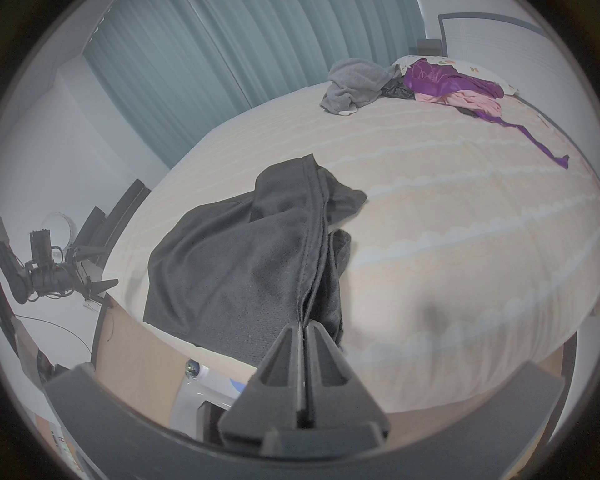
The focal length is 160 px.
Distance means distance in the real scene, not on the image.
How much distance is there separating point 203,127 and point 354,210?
7.019 feet

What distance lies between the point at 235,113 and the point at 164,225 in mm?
1623

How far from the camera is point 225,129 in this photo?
2.730ft

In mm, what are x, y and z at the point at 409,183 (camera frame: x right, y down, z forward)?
(124, -64, 156)

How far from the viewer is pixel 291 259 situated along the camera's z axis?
0.13m

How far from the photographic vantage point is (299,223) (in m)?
0.15

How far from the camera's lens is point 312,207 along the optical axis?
15.1 centimetres

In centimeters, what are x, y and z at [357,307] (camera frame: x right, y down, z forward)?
(4.3, 5.0, 11.3)

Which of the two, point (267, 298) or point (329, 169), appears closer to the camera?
point (267, 298)

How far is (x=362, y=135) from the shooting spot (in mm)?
241

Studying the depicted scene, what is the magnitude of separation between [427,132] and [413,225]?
0.20 meters

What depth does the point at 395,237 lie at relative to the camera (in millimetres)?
131

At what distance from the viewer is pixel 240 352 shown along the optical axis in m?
0.10

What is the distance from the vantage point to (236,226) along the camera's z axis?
178 mm

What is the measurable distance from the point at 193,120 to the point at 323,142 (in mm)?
2030

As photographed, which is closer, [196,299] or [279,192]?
[196,299]

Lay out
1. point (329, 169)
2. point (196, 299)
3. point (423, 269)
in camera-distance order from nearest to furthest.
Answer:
1. point (423, 269)
2. point (196, 299)
3. point (329, 169)

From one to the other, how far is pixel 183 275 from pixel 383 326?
199mm

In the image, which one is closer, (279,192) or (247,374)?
(247,374)

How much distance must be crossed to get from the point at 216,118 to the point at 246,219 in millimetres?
1927

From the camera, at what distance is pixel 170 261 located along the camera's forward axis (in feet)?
0.55

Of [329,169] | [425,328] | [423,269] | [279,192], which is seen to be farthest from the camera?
[329,169]

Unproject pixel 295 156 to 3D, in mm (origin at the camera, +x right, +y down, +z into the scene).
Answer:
(-8, -151, 271)
